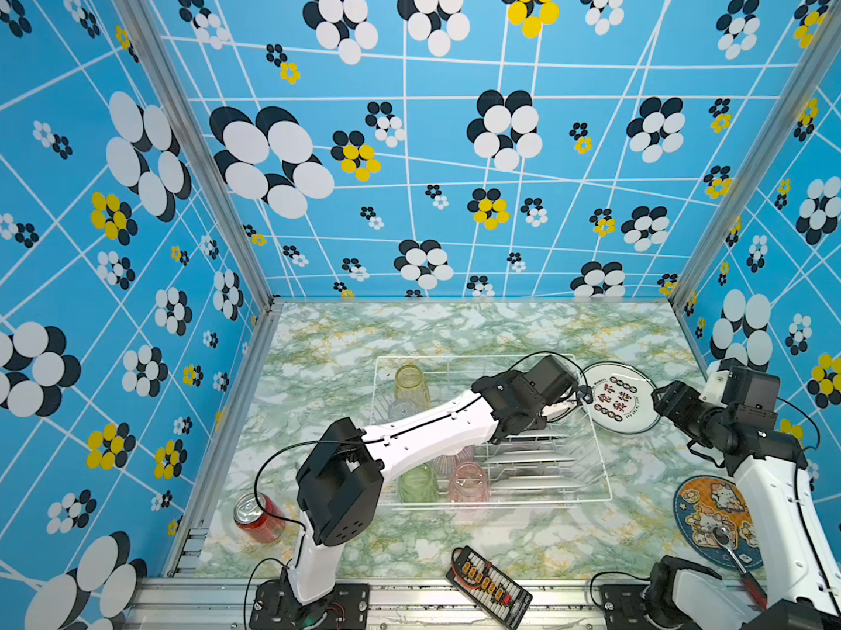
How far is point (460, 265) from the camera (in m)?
1.190
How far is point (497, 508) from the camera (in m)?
0.859
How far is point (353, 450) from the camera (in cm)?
51.9
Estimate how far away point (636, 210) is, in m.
1.042
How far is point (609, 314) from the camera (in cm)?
119.5
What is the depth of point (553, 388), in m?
0.636
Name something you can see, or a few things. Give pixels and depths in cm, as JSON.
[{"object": "black connector box", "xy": [486, 585], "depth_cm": 75.4}]
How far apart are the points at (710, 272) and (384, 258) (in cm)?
85.9
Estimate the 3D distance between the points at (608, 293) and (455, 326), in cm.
46.3
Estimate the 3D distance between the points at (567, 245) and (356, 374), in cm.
64.4
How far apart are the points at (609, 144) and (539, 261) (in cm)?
33.9
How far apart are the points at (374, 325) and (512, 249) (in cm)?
42.5
